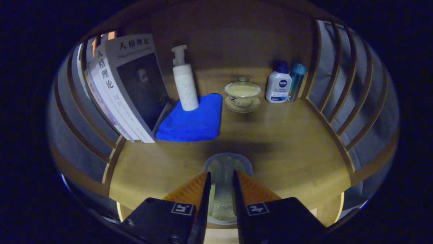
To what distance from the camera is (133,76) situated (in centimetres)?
16.4

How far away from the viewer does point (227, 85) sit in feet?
0.882

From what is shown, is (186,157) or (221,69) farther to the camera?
(221,69)

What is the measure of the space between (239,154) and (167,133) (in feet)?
0.491

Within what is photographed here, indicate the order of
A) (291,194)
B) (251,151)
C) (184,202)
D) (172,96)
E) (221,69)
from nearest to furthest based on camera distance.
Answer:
(184,202) → (291,194) → (251,151) → (221,69) → (172,96)

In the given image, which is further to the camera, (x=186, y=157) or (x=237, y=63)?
(x=237, y=63)

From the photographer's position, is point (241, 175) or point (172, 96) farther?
point (172, 96)

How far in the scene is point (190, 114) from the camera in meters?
0.269

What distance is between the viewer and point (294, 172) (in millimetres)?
150

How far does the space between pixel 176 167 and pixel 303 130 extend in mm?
279

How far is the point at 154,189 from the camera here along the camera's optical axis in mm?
151

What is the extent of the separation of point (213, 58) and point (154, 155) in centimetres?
27.4

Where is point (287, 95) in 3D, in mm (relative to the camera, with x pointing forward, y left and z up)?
(273, -190, 85)

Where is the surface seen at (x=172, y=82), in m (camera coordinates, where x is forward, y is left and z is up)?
(0.291, 0.119, 0.121)

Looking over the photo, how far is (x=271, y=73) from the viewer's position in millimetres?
247

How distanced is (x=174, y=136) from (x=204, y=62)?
0.669 feet

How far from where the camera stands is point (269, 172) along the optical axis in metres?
0.161

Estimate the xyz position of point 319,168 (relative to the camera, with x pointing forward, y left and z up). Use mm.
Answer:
(139, -189, -97)

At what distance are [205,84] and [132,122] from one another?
20.7 centimetres

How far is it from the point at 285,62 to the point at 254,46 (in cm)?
8.6

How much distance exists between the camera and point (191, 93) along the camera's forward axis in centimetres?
27.0

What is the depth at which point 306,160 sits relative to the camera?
159 mm

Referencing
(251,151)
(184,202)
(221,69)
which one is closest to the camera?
(184,202)
